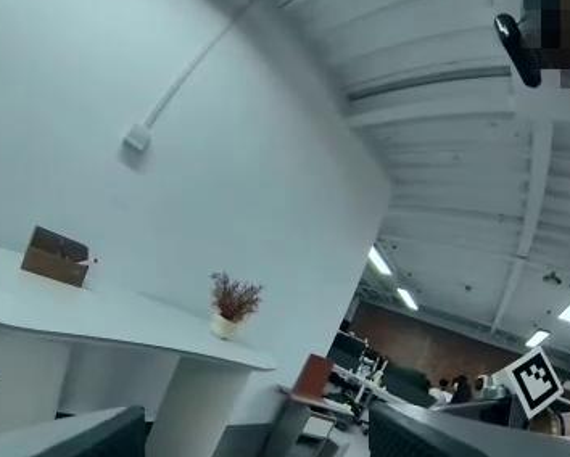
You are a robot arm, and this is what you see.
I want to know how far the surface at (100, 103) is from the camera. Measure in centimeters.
Approximately 79.2 cm.
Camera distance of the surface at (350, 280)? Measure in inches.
Roughly 81.3 in from the viewpoint.
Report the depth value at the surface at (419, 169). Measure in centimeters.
About 222.5 cm from the camera.
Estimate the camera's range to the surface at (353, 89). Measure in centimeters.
Maybe 179.5 cm.
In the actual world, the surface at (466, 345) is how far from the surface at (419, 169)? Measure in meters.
Around 4.760 m, point to point.
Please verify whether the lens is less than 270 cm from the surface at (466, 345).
Nope.
